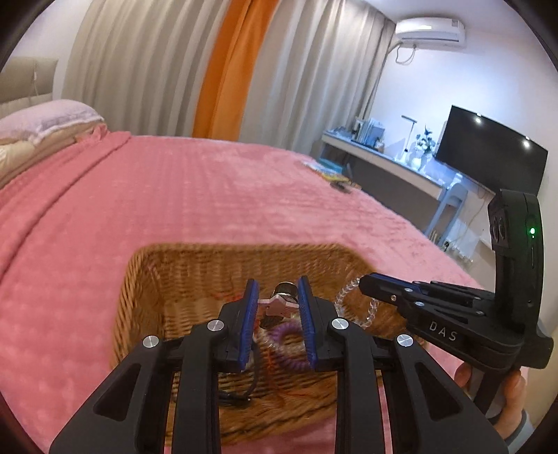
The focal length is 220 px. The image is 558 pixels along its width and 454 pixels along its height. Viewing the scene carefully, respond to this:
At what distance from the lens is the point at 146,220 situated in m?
0.330

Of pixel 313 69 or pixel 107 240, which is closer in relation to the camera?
pixel 107 240

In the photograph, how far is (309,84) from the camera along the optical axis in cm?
169.3

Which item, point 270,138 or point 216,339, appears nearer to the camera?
point 216,339

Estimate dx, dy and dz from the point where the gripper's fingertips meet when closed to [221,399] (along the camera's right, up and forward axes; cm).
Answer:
(-4.6, -10.2, 0.0)

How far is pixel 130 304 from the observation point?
0.133m

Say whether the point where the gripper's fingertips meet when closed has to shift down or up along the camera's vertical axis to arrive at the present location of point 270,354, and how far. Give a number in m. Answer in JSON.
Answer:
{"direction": "down", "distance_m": 0.078}

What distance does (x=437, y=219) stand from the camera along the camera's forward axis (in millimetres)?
1086

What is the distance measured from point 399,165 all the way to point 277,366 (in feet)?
4.854

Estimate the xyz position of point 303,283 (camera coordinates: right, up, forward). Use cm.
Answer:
(1.3, -2.8, 11.1)

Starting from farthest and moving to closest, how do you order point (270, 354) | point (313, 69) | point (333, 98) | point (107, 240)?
point (333, 98)
point (313, 69)
point (107, 240)
point (270, 354)

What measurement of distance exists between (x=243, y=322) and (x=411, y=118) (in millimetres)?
2076

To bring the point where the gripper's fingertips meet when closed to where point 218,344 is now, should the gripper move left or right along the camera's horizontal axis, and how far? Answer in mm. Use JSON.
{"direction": "left", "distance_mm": 22}

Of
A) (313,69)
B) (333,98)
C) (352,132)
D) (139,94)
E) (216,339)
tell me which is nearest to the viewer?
(216,339)

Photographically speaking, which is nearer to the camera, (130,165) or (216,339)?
(216,339)

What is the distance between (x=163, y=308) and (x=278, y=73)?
202.5cm

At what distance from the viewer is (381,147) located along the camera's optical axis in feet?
6.299

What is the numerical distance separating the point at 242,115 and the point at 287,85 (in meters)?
0.524

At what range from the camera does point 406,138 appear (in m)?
1.661

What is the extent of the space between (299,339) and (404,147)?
2116 millimetres

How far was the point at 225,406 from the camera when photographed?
0.417ft

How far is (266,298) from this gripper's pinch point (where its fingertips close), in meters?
0.131

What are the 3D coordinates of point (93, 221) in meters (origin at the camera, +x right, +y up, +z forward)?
(-0.331, 0.017, 0.278)

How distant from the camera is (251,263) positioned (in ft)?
0.804

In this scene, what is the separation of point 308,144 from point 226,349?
2221mm

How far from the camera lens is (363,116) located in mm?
2040

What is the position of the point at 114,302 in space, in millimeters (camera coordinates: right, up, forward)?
(-186, -81, 181)
